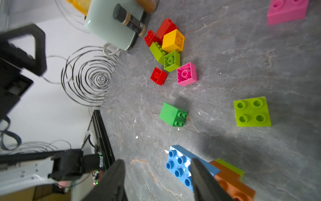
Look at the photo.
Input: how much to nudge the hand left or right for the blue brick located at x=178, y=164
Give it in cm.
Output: 2.8 cm right, approximately.
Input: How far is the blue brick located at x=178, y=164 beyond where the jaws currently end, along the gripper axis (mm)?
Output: About 36 mm.
